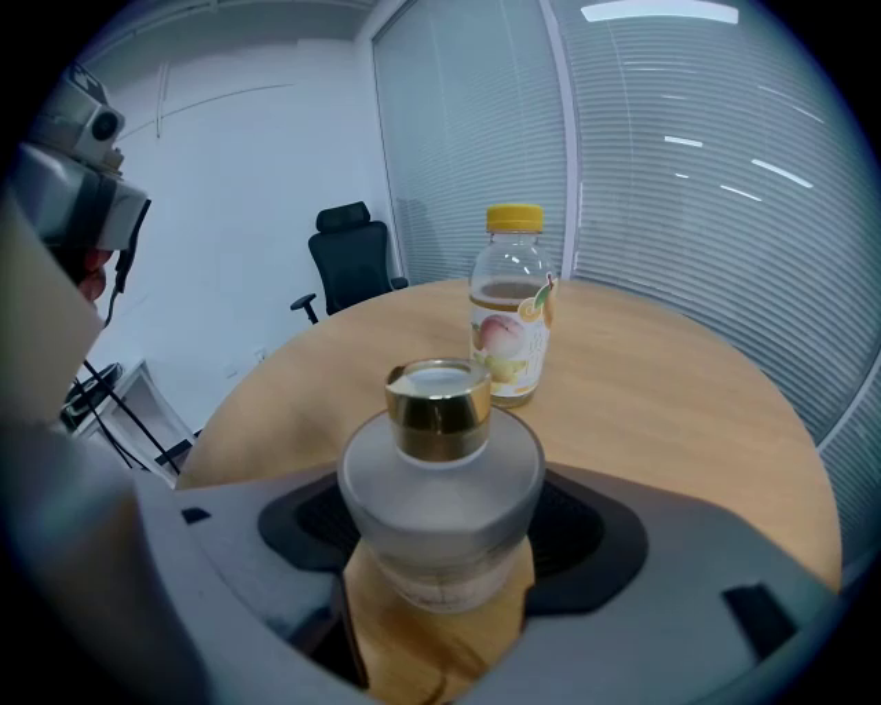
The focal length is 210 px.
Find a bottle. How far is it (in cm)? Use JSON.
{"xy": [515, 285], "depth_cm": 13.4}
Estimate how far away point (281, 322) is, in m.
1.229
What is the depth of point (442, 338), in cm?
32.8
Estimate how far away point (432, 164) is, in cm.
78.3
